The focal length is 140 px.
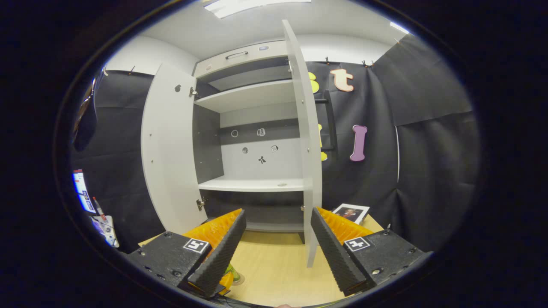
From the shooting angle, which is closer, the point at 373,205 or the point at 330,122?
the point at 330,122

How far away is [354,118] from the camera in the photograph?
83.6cm

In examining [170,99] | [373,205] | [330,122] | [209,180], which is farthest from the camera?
[373,205]

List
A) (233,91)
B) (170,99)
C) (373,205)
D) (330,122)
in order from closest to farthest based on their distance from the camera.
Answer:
(330,122) < (170,99) < (233,91) < (373,205)

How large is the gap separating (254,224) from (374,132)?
104.0cm

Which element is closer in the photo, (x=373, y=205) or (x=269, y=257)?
(x=269, y=257)

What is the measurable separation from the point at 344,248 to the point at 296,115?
692 mm

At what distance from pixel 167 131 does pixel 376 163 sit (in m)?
1.263

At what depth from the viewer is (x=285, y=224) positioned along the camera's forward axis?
1.757 ft

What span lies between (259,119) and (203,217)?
656 millimetres

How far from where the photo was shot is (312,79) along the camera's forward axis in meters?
0.881

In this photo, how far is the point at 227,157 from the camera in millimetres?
766

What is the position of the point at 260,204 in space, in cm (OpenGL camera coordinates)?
(-8.0, -31.4, -75.8)

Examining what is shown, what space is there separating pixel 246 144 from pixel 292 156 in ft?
0.845

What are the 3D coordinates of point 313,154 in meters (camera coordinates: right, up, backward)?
(0.057, 0.005, -0.197)

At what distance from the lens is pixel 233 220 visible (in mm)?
122

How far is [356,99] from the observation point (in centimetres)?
81.6

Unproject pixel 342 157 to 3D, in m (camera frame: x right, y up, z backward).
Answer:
(0.474, -0.002, -0.882)

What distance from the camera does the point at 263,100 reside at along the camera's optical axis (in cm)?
62.6

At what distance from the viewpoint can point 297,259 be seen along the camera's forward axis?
0.418m

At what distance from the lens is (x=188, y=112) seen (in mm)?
485

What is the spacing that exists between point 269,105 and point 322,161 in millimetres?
544
